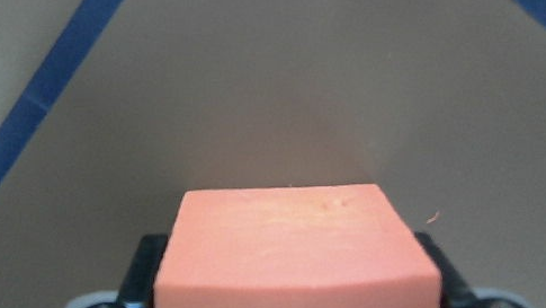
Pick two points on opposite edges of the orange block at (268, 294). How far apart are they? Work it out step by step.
Actual span ≈ 6.2 cm
Edge pixels: (155, 294), (438, 294)
Span in the image = 438 - 155 = 283 px
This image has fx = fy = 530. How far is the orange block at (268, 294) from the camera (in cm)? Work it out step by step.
Depth = focal length × actual span / span in the image = 530 × 6.2 / 283 = 11.6 cm
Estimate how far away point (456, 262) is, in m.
0.179
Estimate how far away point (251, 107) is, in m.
0.167
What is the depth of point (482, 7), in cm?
16.1
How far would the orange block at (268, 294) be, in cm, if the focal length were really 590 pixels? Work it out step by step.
Depth = focal length × actual span / span in the image = 590 × 6.2 / 283 = 12.9 cm
